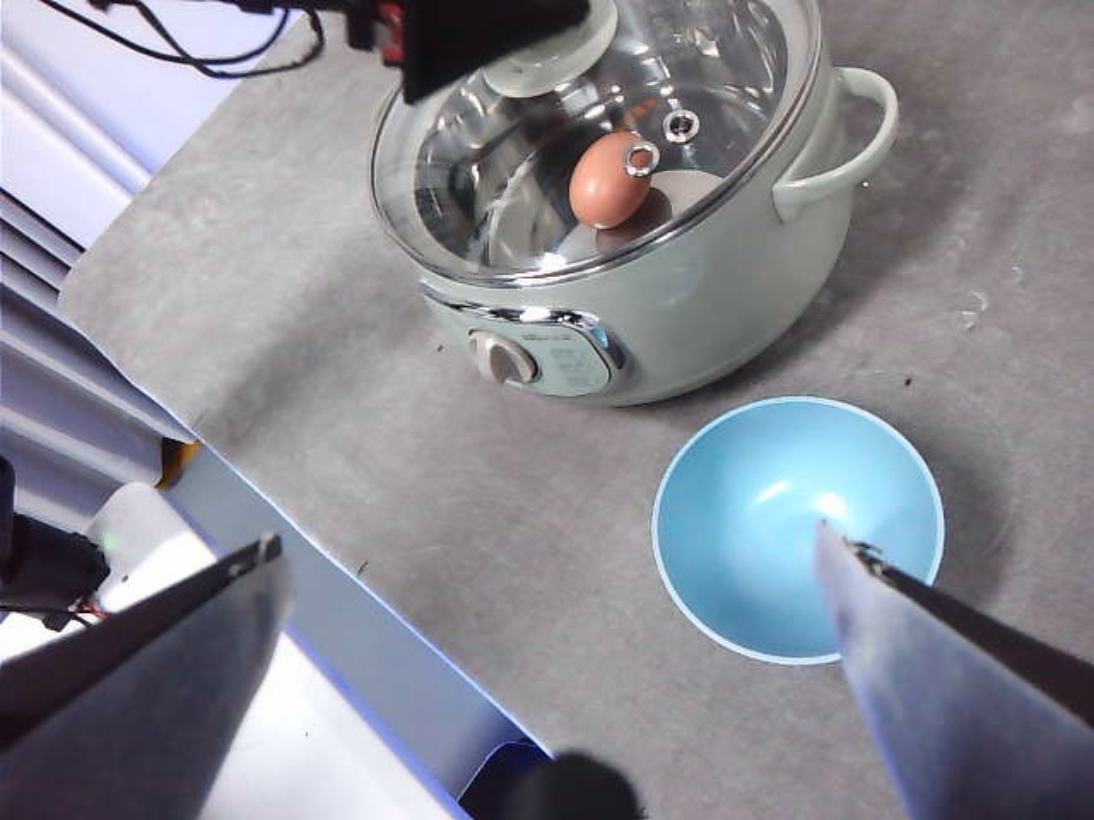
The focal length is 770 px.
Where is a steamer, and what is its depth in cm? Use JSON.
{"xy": [684, 327], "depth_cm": 36.8}
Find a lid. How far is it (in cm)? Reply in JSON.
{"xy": [498, 190], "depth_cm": 49.8}
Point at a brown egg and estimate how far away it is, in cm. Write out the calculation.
Pixel: (611, 180)
Opposite edges: (609, 134), (609, 228)
Span in pixels = 228 - 134 = 94 px
Actual span ~ 5.2 cm
Depth = focal length * actual span / span in pixels = 770 * 5.2 / 94 = 42.6 cm
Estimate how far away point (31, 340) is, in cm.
144.4
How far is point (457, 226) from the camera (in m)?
0.467
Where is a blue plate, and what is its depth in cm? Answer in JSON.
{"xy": [718, 515], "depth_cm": 38.0}
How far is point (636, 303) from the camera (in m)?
0.349
